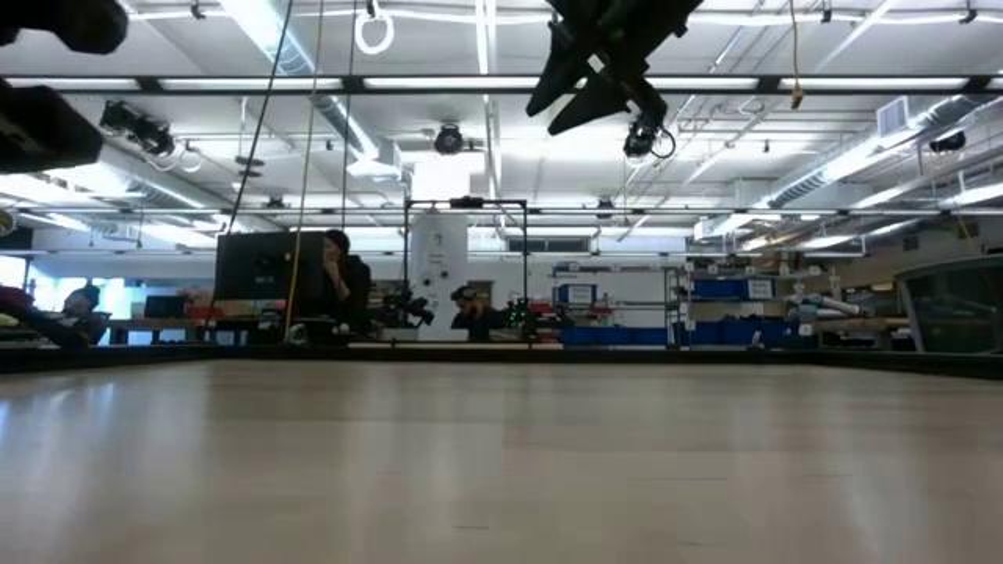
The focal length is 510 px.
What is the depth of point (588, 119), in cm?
49.1
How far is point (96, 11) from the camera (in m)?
0.25
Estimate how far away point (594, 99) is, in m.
0.48
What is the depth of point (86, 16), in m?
0.24
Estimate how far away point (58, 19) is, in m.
0.24
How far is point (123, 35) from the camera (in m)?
0.27
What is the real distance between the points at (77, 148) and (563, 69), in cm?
34.7
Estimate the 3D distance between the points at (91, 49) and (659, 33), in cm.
39.4
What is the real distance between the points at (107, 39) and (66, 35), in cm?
1.9
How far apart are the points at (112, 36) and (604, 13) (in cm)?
35.3
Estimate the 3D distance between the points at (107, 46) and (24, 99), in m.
0.06
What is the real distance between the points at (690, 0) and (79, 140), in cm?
44.0
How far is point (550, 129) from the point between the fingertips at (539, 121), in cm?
1.7
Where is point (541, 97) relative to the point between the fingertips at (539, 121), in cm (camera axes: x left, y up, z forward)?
0.1, 1.2, -3.1
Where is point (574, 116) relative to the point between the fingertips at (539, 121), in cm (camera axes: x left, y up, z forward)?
-3.3, 0.4, -0.2
